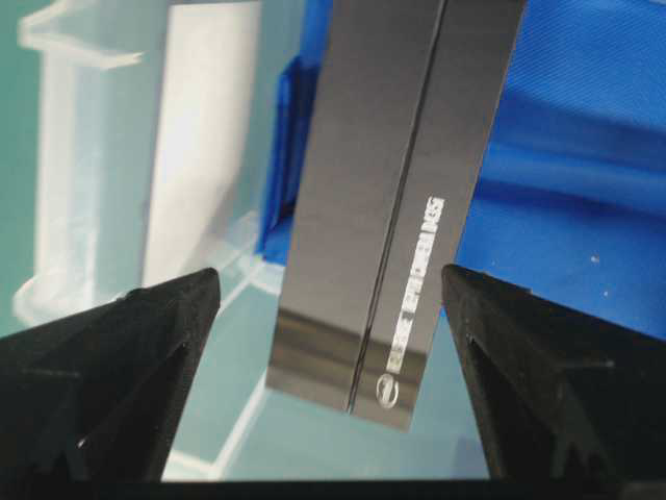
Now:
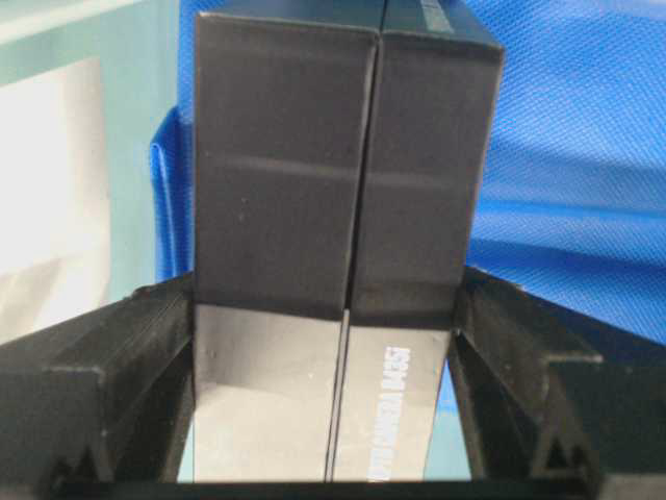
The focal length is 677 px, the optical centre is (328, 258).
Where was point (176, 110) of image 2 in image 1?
[298, 59]
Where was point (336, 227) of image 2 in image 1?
[415, 108]
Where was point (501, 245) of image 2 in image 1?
[533, 186]
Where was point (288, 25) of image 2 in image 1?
out of view
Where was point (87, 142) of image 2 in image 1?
[244, 61]
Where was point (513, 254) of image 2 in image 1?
[542, 194]
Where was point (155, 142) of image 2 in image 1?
[283, 75]
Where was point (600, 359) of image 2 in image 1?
on the gripper
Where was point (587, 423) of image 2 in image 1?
on the gripper
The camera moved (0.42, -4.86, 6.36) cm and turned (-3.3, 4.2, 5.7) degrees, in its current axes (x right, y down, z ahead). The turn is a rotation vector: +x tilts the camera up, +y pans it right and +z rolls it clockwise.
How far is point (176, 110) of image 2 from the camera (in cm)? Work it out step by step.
In image 1: (298, 59)
Lens distortion: small
Without the rotation = (298, 59) rotated by (3.3, -4.2, -5.7) degrees = (225, 21)
Parallax in y = 21 - 110 = -89 px
Pixels from centre = 21 - 258 = -237 px
Depth = (focal length * move down - pixels from centre * move ahead) / parallax = (677 * (-4.86) - (-237) * 6.36) / (-89) = (-3290.22 - (-1507.32)) / (-89) = -1782.9 / (-89) = 20.0 cm
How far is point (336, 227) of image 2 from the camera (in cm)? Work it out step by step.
In image 1: (415, 108)
Lens distortion: small
Without the rotation = (415, 108) rotated by (3.3, -4.2, -5.7) degrees = (349, 62)
Parallax in y = 62 - 227 = -165 px
Pixels from centre = 62 - 258 = -196 px
Depth = (focal length * move down - pixels from centre * move ahead) / parallax = (677 * (-4.86) - (-196) * 6.36) / (-165) = (-3290.22 - (-1246.56)) / (-165) = -2043.66 / (-165) = 12.4 cm
